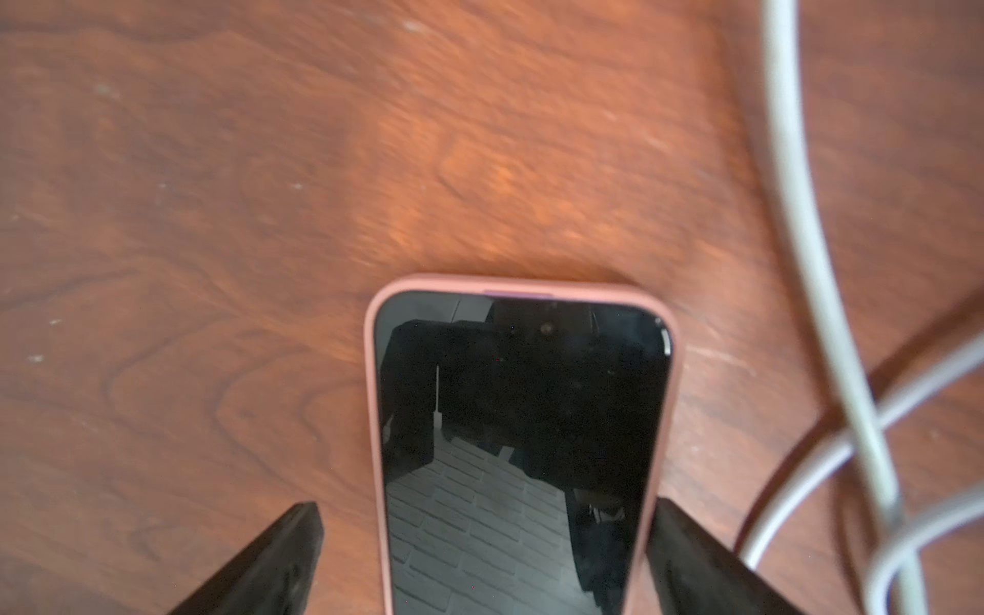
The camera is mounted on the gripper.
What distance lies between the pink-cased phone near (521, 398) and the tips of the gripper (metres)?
Distance from the fingertips to the pink-cased phone near (521, 398): 0.031 meters.

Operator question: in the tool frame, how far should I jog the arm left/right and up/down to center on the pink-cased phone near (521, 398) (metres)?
The gripper should go 0.009 meters right and 0.030 meters up.

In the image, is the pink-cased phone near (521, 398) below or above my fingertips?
The pink-cased phone near (521, 398) appears above the fingertips in the image.

